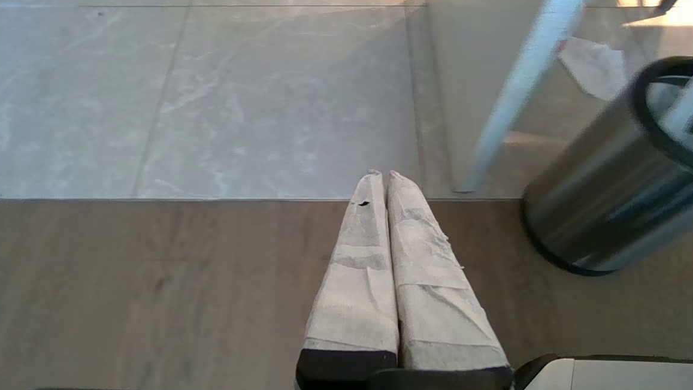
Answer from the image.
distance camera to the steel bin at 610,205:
583 mm.
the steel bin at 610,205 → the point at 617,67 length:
608 mm.
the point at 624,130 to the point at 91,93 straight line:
1094 mm.
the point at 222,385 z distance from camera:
646 mm.
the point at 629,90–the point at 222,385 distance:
758 mm.
